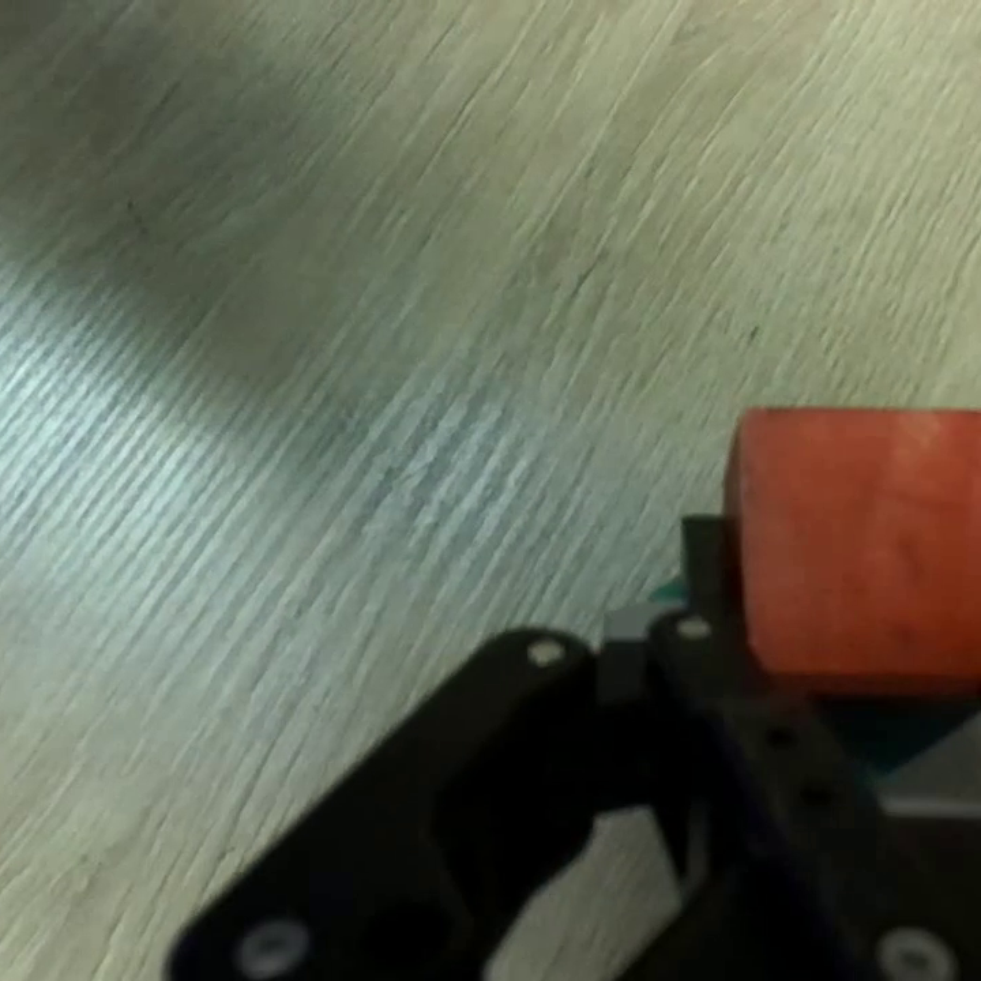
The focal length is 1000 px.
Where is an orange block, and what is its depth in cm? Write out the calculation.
Pixel: (869, 488)
Edges: (876, 410), (876, 695)
Size in pixels = 695 − 410 = 285 px
Physical size ≈ 4.3 cm
Distance from the camera = focal length × physical size / size in pixels = 1000 × 4.3 / 285 = 15.1 cm
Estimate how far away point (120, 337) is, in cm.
25.7
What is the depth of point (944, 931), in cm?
7.2
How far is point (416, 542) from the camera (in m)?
0.248
